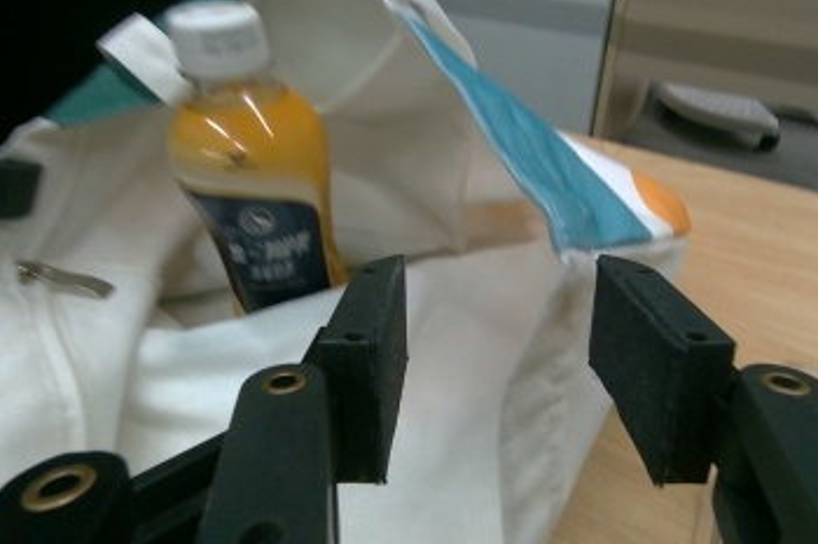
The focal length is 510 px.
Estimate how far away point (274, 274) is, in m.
0.221
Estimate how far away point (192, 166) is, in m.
0.191
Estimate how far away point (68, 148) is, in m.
0.228
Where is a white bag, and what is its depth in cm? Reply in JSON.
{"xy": [113, 374], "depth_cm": 20.2}
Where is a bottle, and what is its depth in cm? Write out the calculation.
Pixel: (246, 141)
Endpoints: (173, 172), (320, 126)
Apparent size = √((320 − 173)² + (172 − 126)²) = 154 px
Real size ≈ 5.9 cm
Depth = focal length × real size ÷ apparent size = 510 × 5.9 ÷ 154 = 19.5 cm
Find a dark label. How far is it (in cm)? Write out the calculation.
Pixel: (267, 229)
Endpoints: (220, 253), (318, 223)
Apparent size = √((318 − 220)² + (253 − 223)²) = 102 px
Real size ≈ 4.4 cm
Depth = focal length × real size ÷ apparent size = 510 × 4.4 ÷ 102 = 22.0 cm
